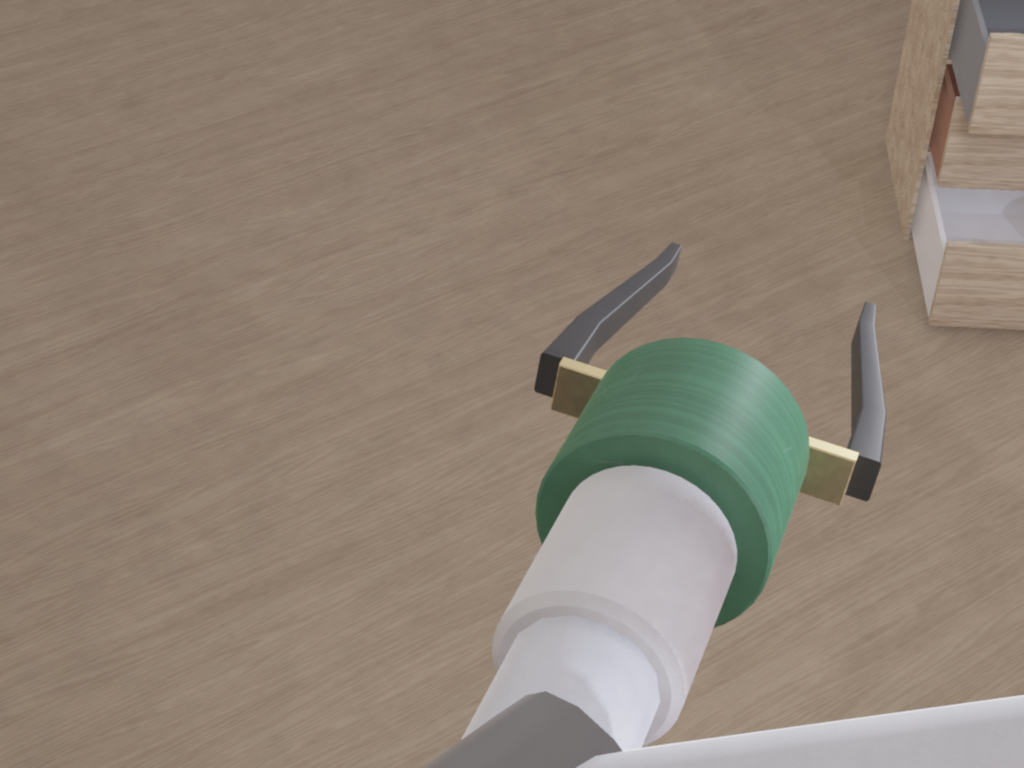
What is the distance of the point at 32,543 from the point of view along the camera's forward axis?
7.054 feet

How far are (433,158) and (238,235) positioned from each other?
0.371 metres

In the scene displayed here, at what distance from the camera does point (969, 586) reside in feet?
6.933

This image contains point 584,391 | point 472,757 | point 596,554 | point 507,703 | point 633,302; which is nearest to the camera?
point 472,757

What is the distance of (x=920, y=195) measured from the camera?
8.515 feet

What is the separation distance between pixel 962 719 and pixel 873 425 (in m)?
0.225

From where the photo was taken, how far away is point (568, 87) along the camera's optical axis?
2963 millimetres

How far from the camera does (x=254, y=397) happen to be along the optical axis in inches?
92.84

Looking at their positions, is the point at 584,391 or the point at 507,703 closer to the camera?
the point at 507,703

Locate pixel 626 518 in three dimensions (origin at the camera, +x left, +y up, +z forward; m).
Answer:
(-0.033, -0.039, 0.482)

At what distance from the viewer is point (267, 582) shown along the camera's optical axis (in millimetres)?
2105

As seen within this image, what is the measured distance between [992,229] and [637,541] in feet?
7.596

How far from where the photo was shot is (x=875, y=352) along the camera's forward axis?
62.3 cm

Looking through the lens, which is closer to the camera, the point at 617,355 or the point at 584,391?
the point at 584,391

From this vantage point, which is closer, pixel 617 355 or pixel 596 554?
pixel 596 554

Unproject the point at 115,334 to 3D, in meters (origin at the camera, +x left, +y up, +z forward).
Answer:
(0.583, 0.072, 2.454)

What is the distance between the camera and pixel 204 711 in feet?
6.425

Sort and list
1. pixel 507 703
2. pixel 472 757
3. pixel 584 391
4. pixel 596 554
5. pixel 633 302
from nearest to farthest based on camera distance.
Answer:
pixel 472 757 → pixel 507 703 → pixel 596 554 → pixel 584 391 → pixel 633 302

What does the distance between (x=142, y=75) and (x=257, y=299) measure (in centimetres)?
68.0

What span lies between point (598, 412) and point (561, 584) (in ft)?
0.276

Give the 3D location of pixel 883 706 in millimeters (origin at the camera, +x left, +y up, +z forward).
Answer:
(-440, -381, 1974)

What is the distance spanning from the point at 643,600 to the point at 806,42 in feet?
9.076

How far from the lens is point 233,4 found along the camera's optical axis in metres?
3.163
